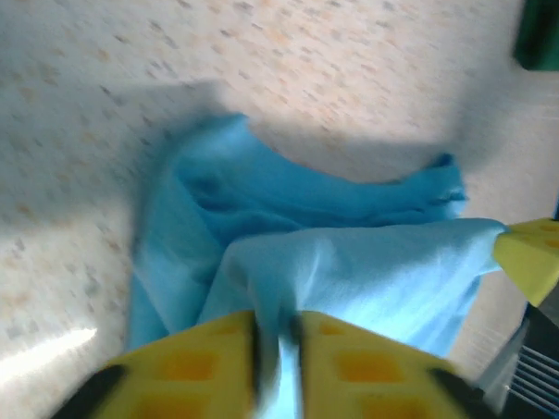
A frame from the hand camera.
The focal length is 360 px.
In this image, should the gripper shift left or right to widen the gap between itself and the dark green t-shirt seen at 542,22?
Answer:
left
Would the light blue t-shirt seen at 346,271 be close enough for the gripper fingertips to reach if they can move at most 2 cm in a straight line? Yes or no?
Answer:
no
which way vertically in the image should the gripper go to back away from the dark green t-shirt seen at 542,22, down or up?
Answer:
down
